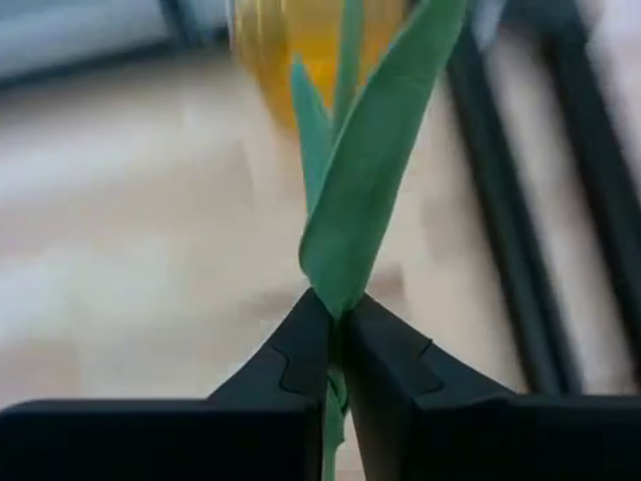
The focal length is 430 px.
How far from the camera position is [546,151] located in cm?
22.4

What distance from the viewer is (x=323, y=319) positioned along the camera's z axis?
0.086 meters

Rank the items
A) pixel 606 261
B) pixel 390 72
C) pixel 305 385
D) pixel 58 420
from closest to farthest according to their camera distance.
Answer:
pixel 58 420 → pixel 305 385 → pixel 390 72 → pixel 606 261

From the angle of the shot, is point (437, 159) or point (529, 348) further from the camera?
point (437, 159)

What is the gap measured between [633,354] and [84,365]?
10.90 inches

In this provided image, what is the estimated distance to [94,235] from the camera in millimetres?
238

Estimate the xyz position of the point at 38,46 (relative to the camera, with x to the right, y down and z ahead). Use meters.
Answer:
(-0.161, -0.111, 0.237)

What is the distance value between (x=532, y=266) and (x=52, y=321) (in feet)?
0.831

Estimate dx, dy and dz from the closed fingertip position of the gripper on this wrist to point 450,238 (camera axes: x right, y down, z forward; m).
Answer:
(0.063, -0.019, 0.123)

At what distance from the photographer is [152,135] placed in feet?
0.798

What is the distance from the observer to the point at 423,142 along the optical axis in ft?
0.786

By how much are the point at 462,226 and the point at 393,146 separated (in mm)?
158

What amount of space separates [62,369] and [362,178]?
221mm

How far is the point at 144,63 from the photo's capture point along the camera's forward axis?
24.4 centimetres

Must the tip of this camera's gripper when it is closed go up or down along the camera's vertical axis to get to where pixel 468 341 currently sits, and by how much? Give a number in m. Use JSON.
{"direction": "down", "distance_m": 0.034}

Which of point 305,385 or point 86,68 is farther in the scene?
point 86,68

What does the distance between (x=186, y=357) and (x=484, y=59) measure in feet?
0.727

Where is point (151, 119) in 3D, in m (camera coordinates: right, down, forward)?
(-0.097, -0.069, 0.244)

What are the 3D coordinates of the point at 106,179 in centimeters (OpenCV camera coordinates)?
(-12.2, -3.5, 24.1)

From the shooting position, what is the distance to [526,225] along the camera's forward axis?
0.713 ft

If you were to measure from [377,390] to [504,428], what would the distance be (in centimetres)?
3.7

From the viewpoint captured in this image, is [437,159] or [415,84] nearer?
[415,84]

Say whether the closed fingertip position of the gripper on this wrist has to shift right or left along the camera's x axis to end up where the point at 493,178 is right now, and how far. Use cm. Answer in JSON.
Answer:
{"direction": "right", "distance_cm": 8.2}

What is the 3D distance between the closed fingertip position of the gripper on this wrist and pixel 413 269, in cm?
12.9

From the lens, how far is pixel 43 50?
9.31 inches

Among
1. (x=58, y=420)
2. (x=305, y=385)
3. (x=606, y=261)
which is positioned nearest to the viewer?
(x=58, y=420)

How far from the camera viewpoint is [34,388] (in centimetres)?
22.9
